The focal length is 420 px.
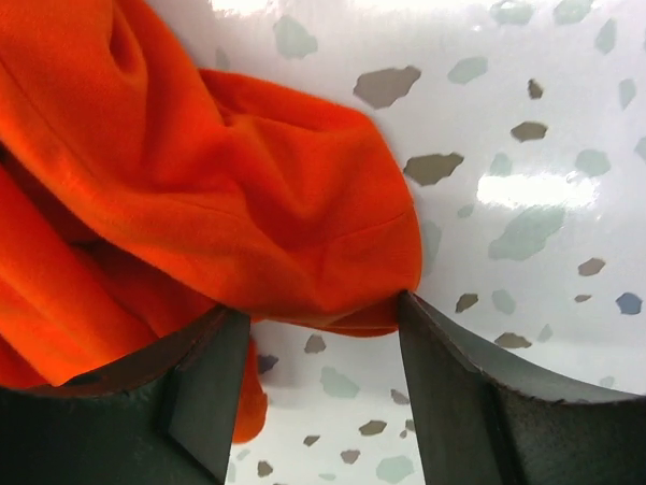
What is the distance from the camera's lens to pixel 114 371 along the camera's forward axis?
79 millimetres

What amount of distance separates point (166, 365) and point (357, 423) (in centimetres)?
13.4

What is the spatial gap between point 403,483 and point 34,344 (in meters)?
0.17

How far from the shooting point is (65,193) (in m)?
0.11

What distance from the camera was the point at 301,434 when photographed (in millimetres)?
203

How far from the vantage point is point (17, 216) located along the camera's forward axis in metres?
0.12

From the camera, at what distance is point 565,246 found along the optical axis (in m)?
0.14

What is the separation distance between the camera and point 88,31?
0.367 feet

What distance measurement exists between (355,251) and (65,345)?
4.12 inches

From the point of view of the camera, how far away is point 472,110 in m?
0.13

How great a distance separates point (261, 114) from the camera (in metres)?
0.14

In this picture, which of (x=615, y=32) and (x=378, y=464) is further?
(x=378, y=464)

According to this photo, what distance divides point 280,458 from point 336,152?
0.16 metres

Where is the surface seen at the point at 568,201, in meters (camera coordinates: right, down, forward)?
(0.081, -0.014, 0.138)

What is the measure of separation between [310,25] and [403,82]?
0.112ft

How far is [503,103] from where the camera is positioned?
0.13 meters

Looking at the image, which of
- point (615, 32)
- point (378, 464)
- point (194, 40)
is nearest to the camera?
point (615, 32)

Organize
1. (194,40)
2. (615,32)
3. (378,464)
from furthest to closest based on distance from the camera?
(378,464)
(194,40)
(615,32)

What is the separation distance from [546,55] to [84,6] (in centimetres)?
12.9

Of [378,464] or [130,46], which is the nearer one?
[130,46]

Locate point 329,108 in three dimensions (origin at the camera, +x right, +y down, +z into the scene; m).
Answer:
(0.002, -0.043, 0.137)

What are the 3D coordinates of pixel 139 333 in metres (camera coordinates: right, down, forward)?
(-0.061, 0.030, 0.140)

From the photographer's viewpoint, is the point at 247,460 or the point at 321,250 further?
the point at 247,460
